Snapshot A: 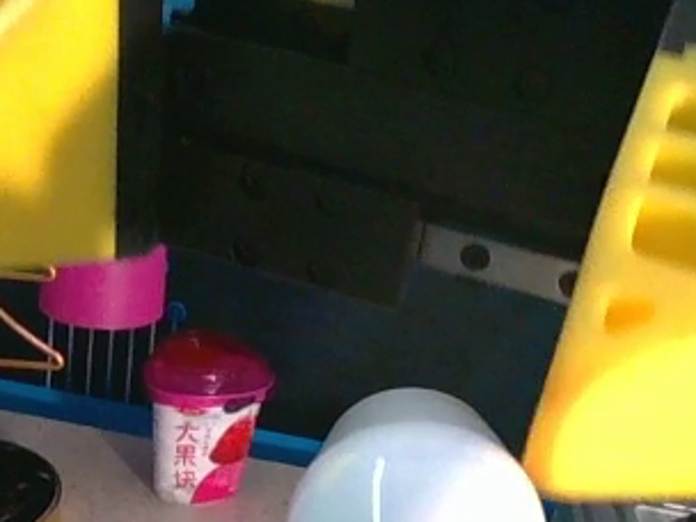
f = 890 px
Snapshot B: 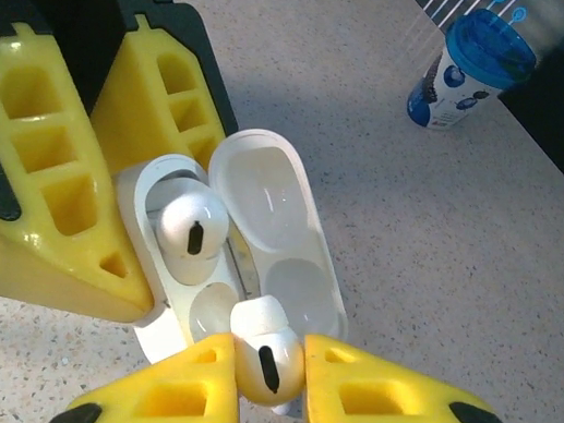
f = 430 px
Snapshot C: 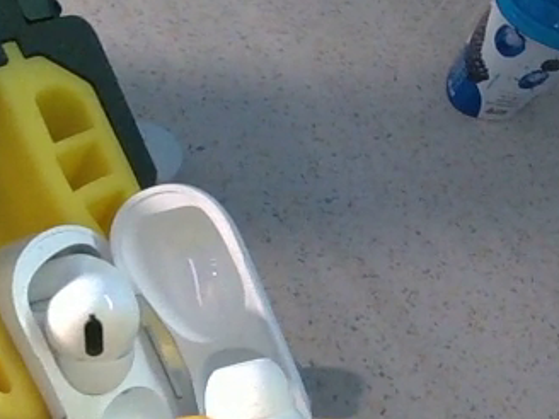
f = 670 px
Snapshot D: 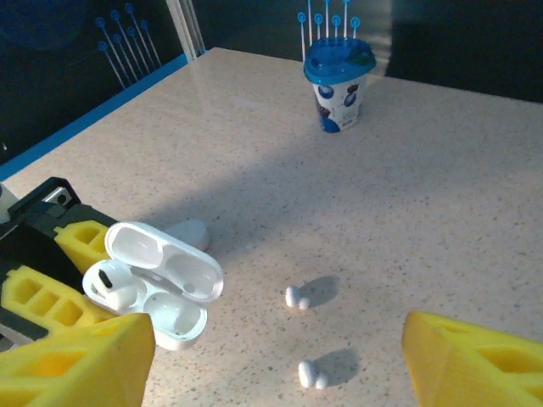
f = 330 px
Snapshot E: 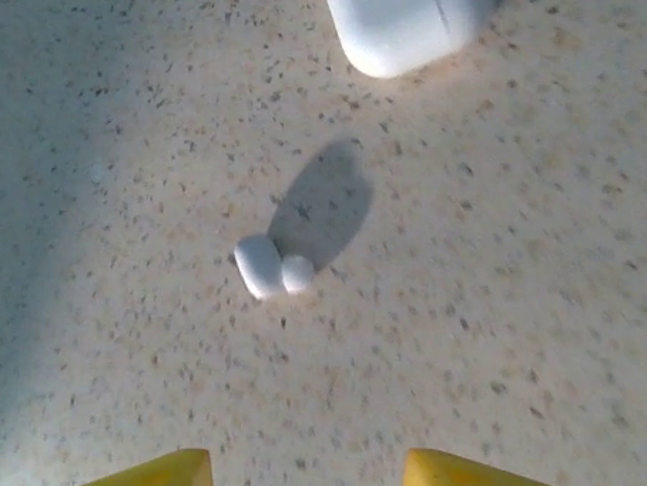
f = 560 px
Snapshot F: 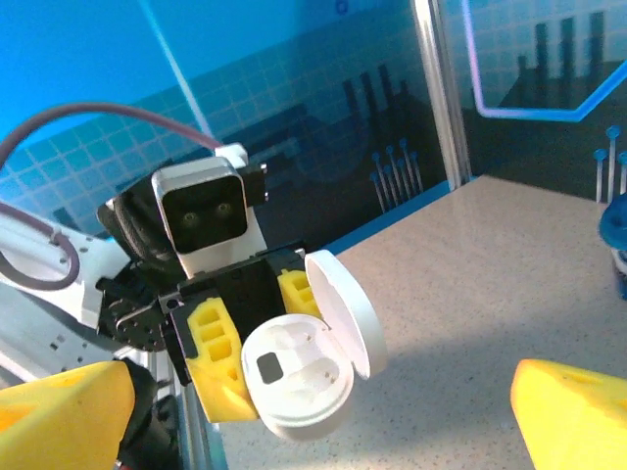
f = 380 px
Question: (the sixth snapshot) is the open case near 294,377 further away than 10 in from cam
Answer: No.

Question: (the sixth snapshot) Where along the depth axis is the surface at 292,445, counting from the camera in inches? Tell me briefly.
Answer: Maybe 17.8 in.

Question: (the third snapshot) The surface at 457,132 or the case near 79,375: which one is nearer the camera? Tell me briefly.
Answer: The case near 79,375, by the look of it.

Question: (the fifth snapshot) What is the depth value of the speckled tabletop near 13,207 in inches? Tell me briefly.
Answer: About 9.4 in from the camera.

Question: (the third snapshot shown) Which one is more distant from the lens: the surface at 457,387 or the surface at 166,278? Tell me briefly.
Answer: The surface at 457,387, by depth.

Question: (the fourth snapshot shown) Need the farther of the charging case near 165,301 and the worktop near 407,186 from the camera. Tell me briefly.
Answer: The worktop is the more distant one.

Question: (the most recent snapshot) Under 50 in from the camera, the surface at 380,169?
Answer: Yes.

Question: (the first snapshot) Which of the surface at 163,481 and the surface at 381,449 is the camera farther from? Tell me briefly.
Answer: That's the surface at 163,481.

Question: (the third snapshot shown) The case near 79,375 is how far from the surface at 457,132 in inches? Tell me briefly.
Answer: The distance is about 17.2 in.

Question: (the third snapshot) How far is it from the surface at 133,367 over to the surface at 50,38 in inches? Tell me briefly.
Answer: Approximately 2.5 in.

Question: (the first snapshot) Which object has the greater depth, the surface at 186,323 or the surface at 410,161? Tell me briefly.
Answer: The farther one is the surface at 186,323.

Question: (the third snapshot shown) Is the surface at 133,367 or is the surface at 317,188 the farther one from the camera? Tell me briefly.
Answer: The surface at 317,188 sits farther back.

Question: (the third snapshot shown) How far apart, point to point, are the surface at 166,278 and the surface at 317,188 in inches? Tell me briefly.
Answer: approx 12.2 in

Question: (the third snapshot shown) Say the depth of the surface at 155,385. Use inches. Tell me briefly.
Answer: Approximately 4.6 in.

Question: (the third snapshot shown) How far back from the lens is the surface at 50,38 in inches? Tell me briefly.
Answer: Roughly 5.0 in.

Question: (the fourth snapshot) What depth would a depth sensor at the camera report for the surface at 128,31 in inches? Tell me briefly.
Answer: Close to 28.0 in.

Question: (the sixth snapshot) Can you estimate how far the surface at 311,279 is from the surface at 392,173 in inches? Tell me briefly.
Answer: About 29.3 in, straight-line.

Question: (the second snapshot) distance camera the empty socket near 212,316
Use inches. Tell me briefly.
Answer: Roughly 3.7 in from the viewpoint.

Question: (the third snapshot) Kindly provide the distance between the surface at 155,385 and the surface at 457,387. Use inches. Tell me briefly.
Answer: 11.6 in or so.

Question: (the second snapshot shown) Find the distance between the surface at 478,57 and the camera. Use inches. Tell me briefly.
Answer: The camera is 16.5 in from the surface at 478,57.

